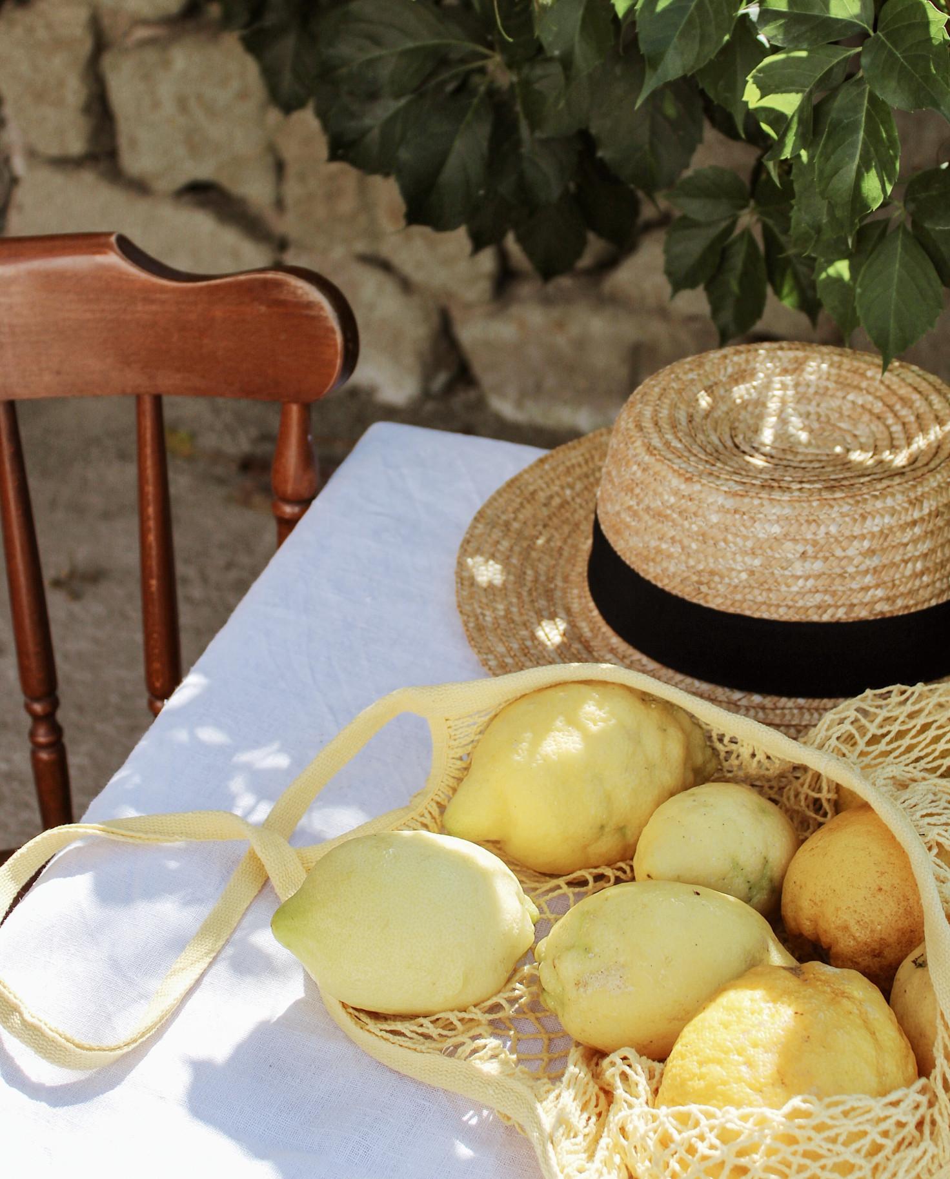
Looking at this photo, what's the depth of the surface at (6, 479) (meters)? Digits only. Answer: 0.959
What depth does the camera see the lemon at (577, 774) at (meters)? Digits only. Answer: 0.741
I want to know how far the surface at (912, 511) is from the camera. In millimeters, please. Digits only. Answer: 850
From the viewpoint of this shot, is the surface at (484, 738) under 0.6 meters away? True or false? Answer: False
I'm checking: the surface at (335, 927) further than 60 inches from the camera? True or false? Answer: False
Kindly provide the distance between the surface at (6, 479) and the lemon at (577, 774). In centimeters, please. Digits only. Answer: 39.6
